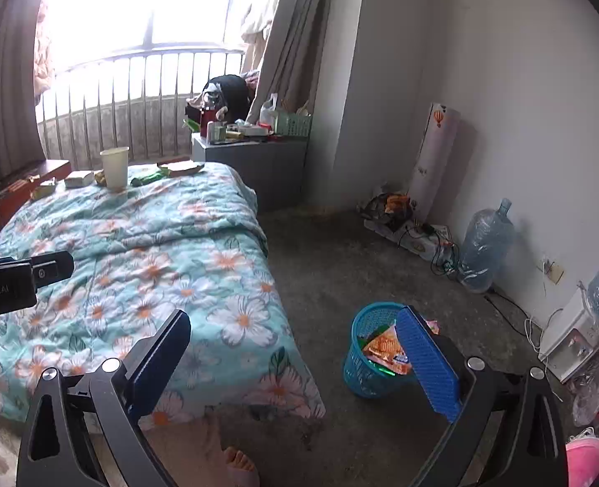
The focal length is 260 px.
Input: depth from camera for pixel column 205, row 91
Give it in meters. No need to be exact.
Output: Pixel column 205, row 91 sits about 1.47 meters away.
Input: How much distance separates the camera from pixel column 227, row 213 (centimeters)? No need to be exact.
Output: It's 42 centimeters away.
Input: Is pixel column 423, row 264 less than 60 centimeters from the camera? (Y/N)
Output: N.
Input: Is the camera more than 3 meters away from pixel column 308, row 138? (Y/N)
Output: N.
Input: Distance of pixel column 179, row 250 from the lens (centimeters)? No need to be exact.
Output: Pixel column 179, row 250 sits about 34 centimeters away.
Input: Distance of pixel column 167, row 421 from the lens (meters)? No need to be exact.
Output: 0.18 meters or so.
